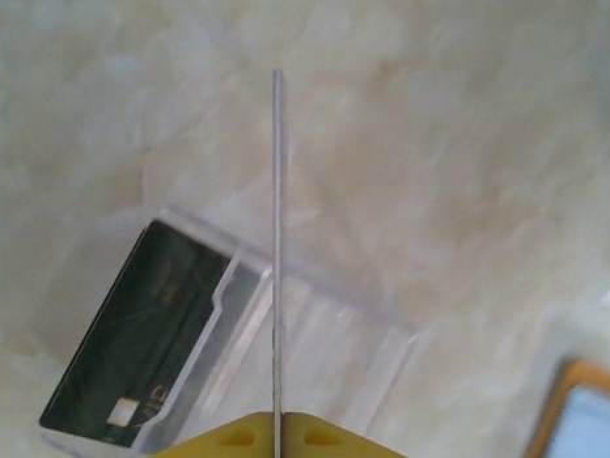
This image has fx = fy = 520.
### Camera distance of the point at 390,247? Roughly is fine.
254mm

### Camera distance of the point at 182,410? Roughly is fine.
223mm

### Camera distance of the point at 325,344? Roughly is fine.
247mm

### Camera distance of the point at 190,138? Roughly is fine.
267mm

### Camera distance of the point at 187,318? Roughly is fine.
200mm

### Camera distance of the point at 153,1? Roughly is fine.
280mm

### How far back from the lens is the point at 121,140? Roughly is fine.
269mm

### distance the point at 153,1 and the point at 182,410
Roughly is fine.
214mm

